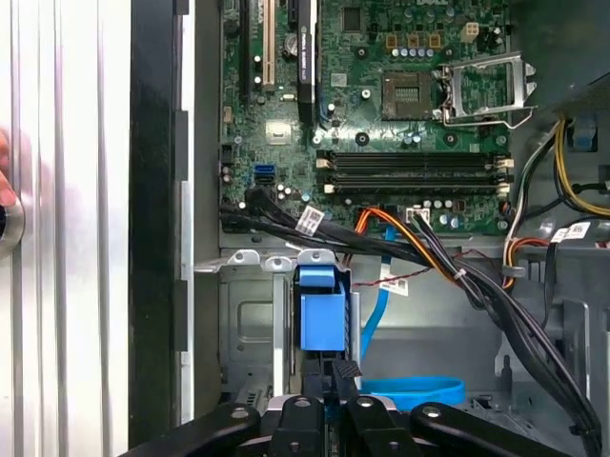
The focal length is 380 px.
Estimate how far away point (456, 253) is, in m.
0.330
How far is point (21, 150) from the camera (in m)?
0.346
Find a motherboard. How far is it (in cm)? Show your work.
Location: (350, 114)
Edges: (221, 112), (509, 118)
Span in pixels = √((509 − 221)² + (118 − 112)²) = 288 px
True span ≈ 24.0 cm
Depth = focal length × true span ÷ span in pixels = 380 × 24.0 ÷ 288 = 31.7 cm
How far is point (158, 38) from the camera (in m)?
0.166
